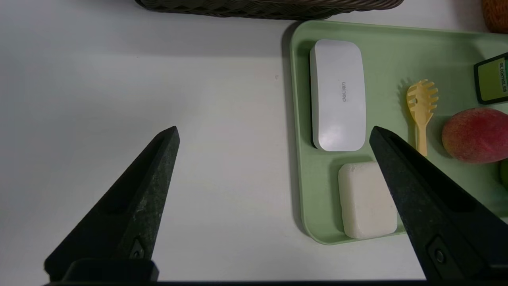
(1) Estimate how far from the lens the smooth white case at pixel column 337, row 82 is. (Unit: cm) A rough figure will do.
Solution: It's 29 cm away.
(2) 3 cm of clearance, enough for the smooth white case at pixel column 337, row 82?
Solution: no
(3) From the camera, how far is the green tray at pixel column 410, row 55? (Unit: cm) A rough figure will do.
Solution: 36 cm, roughly.
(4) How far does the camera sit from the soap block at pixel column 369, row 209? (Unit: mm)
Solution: 289 mm, roughly.
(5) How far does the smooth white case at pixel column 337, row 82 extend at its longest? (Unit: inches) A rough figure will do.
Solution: It's about 5 in long.
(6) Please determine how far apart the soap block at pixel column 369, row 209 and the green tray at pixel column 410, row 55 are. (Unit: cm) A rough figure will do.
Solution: Roughly 23 cm.
